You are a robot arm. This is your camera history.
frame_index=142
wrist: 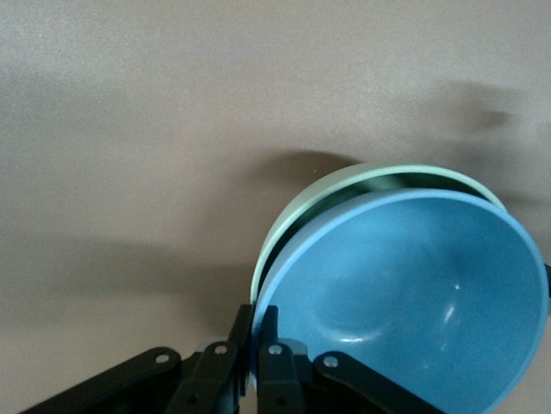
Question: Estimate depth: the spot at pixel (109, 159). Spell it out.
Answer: Eighteen centimetres

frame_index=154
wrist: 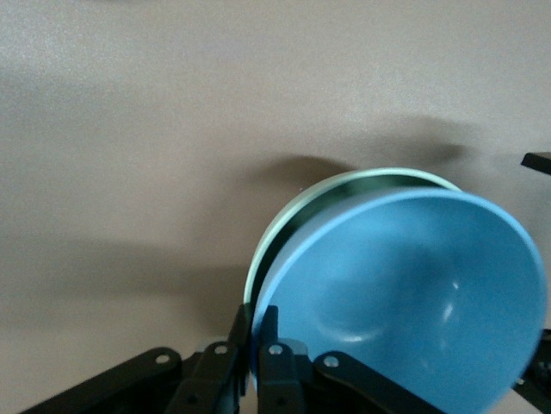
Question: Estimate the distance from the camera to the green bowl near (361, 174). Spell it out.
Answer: Seventeen centimetres

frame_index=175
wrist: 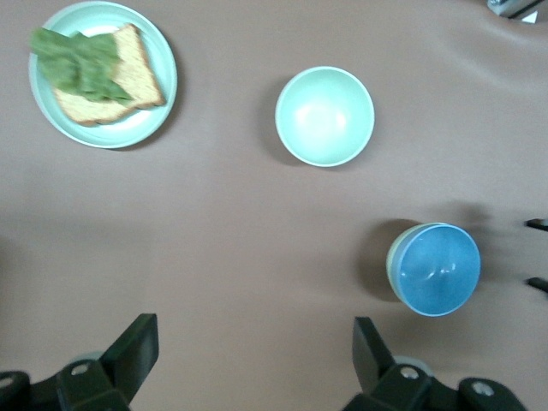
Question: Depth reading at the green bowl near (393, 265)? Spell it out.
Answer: Forty-seven centimetres

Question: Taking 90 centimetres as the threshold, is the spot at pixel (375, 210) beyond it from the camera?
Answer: No

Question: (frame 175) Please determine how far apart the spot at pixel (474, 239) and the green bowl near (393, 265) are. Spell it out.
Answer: Seventeen centimetres

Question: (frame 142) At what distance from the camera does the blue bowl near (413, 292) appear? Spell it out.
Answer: Eighteen centimetres

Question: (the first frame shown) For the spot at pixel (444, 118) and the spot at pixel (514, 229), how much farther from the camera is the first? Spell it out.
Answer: Seven centimetres

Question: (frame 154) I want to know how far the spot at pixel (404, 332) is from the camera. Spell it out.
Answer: Eighteen centimetres

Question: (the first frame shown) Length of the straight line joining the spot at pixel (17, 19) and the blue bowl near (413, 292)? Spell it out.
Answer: Twenty-four centimetres

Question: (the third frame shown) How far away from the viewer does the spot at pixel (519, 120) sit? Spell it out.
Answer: Fifty-two centimetres

